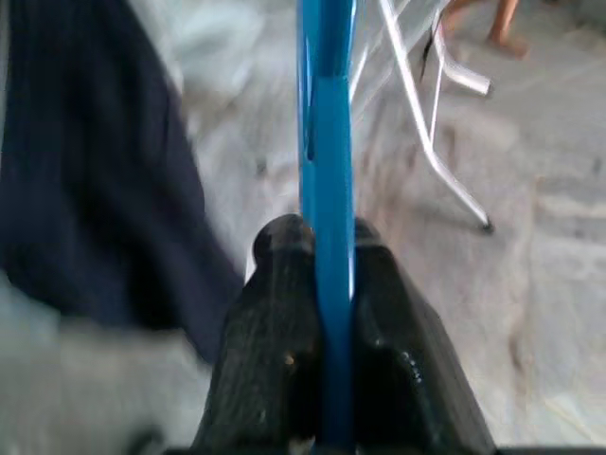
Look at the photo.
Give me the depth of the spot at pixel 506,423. Roughly 71.5 cm
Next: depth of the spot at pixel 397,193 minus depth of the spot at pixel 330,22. Roughly 94.3 cm
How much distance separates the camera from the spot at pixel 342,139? Roughly 7.3 cm
